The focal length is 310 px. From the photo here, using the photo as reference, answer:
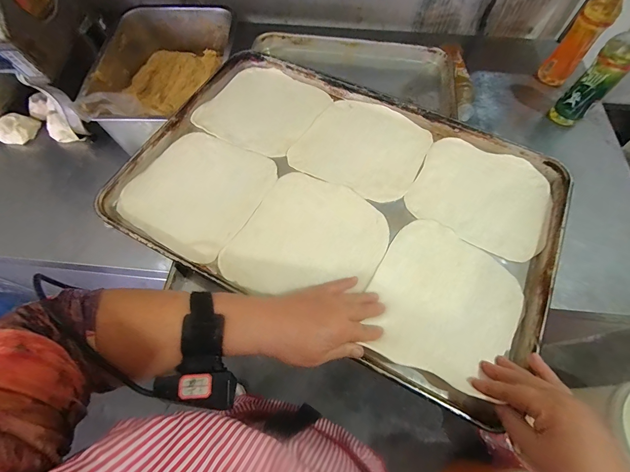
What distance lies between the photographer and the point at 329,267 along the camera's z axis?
416 millimetres

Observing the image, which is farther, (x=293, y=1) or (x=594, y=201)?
(x=293, y=1)

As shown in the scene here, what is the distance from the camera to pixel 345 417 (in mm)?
1159

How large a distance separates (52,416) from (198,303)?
5.00 inches

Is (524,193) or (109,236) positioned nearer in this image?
(524,193)

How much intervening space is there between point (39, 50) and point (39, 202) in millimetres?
363

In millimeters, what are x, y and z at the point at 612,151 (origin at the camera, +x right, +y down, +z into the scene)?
(685, -195, 716)

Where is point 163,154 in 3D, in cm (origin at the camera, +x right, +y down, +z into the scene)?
(-24.2, -13.0, 49.8)

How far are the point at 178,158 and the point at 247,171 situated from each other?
0.113 meters

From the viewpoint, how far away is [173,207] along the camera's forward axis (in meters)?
0.457

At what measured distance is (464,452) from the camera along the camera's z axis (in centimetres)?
113.8

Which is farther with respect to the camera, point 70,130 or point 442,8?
point 442,8

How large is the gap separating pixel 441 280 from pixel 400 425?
100.2 cm

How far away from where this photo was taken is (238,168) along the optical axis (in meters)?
0.490

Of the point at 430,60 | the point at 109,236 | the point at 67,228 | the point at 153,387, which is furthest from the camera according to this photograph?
the point at 109,236

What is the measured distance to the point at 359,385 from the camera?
1204 millimetres

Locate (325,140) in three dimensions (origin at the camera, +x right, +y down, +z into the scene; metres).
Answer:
(0.017, -0.158, 0.514)

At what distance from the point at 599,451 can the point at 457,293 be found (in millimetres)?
187

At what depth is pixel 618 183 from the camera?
0.682 metres

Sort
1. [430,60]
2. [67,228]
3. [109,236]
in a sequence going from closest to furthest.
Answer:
1. [430,60]
2. [67,228]
3. [109,236]

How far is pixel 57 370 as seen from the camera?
0.234 m

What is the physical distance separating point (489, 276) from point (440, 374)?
5.91 inches

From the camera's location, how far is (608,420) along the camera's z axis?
89.6 cm
